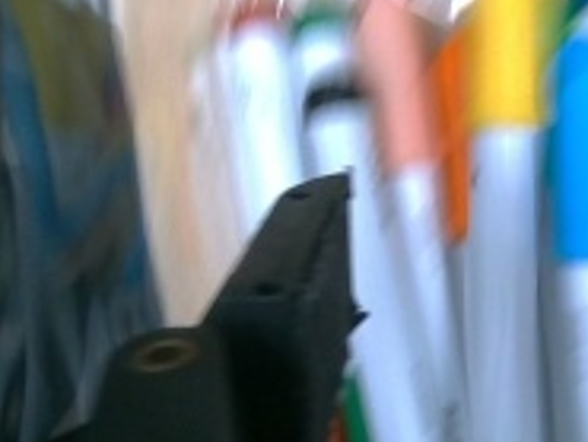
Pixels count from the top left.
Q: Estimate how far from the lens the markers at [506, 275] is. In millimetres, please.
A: 153 mm.
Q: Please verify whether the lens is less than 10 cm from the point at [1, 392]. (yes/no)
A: No.
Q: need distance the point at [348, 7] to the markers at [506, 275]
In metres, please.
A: 0.078 m.
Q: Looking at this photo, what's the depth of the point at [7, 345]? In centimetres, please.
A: 22.7 cm.
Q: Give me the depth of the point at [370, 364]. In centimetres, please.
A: 16.1 cm.
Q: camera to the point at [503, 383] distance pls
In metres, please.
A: 0.155 m.
